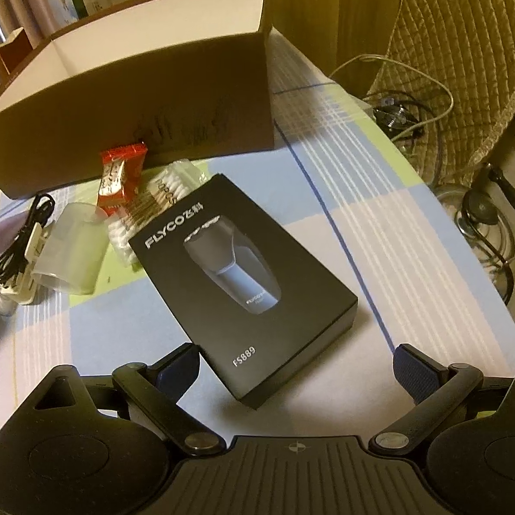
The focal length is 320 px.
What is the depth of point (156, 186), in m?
0.233
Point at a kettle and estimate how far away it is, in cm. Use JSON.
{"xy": [492, 226], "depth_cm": 37.8}
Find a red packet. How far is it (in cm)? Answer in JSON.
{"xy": [120, 177], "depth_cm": 23.7}
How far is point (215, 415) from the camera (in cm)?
17.8
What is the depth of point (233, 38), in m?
0.173
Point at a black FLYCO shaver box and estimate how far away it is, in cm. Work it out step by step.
Pixel: (245, 282)
Edge pixels: (184, 331), (292, 237)
Apparent size = sqrt((292 - 184)^2 + (331 - 237)^2) = 143 px
Physical size ≈ 7.7 cm
Distance from the camera = focal length * physical size / apparent size = 320 * 7.7 / 143 = 17.2 cm
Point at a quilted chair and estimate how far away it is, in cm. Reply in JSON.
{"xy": [470, 57], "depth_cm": 48.6}
